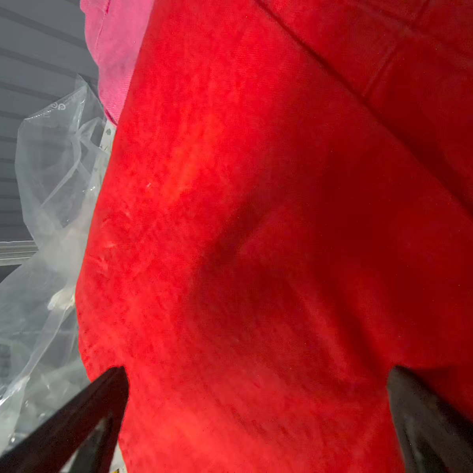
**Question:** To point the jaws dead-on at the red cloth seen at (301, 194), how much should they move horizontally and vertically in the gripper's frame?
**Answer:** 0.5 in to the right / 2.2 in up

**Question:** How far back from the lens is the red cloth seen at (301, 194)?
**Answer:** about 3.9 in

